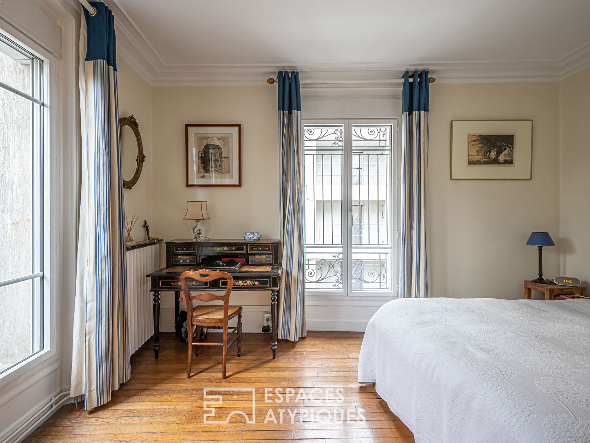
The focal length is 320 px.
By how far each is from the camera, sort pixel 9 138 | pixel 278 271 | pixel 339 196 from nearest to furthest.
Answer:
pixel 9 138, pixel 278 271, pixel 339 196

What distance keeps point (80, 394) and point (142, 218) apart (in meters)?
1.68

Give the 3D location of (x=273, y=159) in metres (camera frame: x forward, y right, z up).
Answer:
(3.56, -0.25, 0.69)

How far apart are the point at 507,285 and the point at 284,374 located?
2.68 metres

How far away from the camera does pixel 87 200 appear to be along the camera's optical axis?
6.97ft

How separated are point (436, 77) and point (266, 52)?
1.87m

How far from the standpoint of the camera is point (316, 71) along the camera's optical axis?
345 centimetres

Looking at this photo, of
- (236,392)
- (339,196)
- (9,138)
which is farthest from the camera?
(339,196)

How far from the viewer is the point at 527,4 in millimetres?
2432

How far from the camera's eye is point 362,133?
3.65 meters

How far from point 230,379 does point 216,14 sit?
2.89 m

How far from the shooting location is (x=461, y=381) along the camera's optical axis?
134 cm

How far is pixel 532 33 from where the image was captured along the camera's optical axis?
9.36ft

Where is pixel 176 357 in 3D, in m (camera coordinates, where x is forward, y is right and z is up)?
(2.92, -1.10, -1.26)

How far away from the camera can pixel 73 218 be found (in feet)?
7.10

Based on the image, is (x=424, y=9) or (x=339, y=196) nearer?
(x=424, y=9)

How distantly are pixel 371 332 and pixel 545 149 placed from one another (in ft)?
9.69

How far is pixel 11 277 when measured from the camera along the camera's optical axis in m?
1.82

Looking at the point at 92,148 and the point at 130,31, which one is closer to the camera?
the point at 92,148

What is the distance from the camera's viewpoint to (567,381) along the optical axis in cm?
124

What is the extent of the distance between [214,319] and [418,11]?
2938mm

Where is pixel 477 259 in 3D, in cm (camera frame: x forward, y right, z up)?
(359, 202, -41)

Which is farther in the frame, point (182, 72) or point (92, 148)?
point (182, 72)
